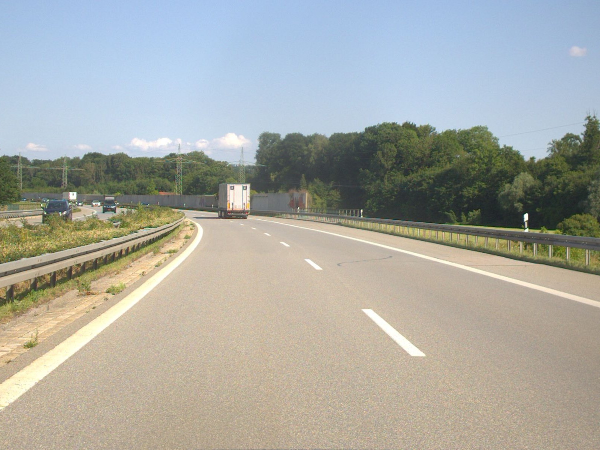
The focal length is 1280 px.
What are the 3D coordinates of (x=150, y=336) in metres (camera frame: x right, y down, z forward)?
(-1.71, 1.27, 14.70)

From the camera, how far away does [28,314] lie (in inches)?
680

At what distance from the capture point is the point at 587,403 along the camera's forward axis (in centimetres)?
986

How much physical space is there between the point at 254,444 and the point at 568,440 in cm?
201

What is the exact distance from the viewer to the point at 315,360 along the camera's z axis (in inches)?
490

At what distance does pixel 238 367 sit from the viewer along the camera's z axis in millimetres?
11936

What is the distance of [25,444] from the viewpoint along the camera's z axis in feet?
26.7

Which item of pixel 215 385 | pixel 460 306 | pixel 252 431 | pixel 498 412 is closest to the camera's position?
pixel 252 431

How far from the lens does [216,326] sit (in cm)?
1597

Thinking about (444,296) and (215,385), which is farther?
(444,296)

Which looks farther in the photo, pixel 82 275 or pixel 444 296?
pixel 82 275

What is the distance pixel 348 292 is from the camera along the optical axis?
867 inches

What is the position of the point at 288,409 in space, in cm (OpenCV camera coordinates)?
(-9, 137, 959)

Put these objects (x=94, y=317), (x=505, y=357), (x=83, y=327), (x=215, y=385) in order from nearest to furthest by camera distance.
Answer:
(x=215, y=385), (x=505, y=357), (x=83, y=327), (x=94, y=317)

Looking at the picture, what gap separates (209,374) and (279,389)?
128 centimetres

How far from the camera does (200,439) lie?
8263mm

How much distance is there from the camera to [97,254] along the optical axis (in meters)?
23.7

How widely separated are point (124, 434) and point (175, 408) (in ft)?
3.49

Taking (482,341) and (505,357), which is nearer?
(505,357)

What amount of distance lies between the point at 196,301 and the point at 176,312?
1.87 metres

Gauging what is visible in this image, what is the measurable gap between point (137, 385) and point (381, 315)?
7.15 metres

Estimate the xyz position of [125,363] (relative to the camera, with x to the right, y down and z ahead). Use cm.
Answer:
(-166, 131, 1219)

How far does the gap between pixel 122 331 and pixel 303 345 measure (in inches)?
102
